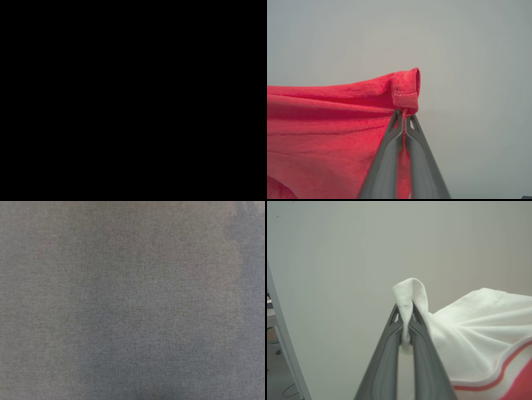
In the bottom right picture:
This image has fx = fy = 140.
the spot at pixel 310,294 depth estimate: 305 millimetres
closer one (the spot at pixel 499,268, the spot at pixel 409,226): The spot at pixel 409,226
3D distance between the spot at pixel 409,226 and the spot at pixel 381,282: 148 millimetres
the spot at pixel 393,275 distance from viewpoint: 328 millimetres
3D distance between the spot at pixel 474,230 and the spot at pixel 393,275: 233 millimetres
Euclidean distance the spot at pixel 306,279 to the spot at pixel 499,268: 493 millimetres
